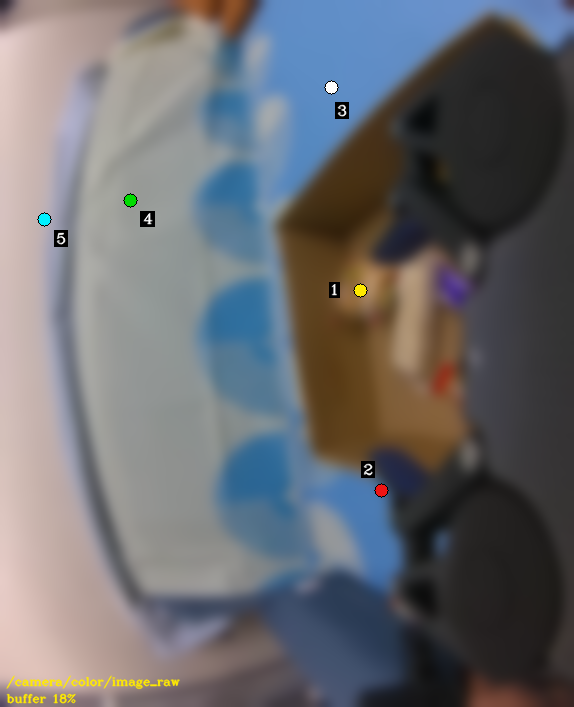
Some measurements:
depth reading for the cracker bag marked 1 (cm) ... 33.8
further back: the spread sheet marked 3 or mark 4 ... mark 4
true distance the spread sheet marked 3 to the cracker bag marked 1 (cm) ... 38.5
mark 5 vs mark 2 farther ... mark 5
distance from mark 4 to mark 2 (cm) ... 74.5
